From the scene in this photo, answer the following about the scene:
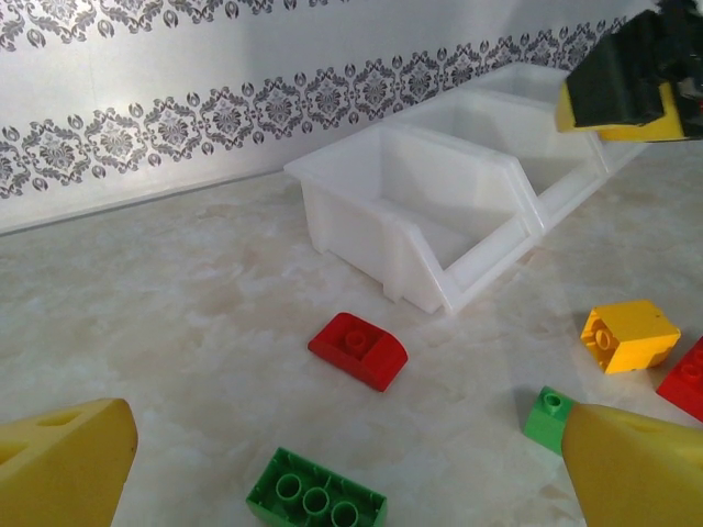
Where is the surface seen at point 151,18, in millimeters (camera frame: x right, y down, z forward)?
(-183, -236, 404)

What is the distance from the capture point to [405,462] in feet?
0.80

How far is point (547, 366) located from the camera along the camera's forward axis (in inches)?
11.29

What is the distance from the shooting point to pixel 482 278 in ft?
1.04

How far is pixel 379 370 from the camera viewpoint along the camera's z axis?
0.896ft

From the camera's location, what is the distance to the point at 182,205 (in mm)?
482

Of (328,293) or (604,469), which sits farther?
(328,293)

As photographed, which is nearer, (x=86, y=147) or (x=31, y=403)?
(x=31, y=403)

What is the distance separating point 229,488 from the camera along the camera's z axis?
0.790 ft

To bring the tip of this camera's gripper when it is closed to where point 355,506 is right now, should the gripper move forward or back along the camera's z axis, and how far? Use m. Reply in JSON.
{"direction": "forward", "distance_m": 0.112}

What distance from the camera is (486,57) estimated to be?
54.3cm

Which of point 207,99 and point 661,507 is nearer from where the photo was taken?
point 661,507

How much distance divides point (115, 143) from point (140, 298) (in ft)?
0.64

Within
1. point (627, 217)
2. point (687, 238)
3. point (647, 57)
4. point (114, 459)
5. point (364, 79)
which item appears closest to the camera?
point (114, 459)

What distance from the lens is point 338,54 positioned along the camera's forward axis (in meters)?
0.48

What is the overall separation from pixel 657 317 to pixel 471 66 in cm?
39.8

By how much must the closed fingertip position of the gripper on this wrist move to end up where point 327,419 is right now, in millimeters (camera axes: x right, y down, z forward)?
(-11, 61, 175)

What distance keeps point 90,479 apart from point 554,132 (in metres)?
0.46

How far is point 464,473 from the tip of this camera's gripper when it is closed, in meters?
0.18

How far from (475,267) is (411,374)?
91 millimetres

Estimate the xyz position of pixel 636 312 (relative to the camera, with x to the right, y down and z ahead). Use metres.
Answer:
(0.188, 0.029, 0.275)

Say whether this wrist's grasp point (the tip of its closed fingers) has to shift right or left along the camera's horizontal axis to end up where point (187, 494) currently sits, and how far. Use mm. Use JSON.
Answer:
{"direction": "left", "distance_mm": 89}

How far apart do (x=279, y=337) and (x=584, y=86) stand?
275mm

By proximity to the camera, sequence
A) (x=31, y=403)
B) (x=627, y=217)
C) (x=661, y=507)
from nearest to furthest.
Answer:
(x=661, y=507), (x=31, y=403), (x=627, y=217)

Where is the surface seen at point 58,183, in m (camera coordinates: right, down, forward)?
(-0.309, -0.090, 0.463)

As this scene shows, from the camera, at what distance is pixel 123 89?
0.43 metres

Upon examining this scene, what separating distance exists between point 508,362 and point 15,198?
20.09 inches
